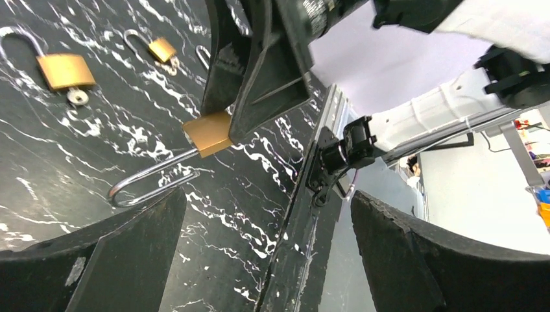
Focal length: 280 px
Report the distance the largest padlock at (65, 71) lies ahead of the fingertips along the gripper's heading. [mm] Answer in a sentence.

In the pointing direction, the distance still to close between the jaws and the largest padlock at (65, 71) is 205 mm.

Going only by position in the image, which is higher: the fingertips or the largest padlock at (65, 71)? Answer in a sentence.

The largest padlock at (65, 71) is higher in the image.

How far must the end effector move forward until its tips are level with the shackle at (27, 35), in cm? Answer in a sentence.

Along where the gripper points, the separation between its tips and the shackle at (27, 35) is 23.6 cm.

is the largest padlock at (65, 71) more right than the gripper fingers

No.

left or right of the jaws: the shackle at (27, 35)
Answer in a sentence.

With the gripper as reference, the shackle at (27, 35) sits to the left.

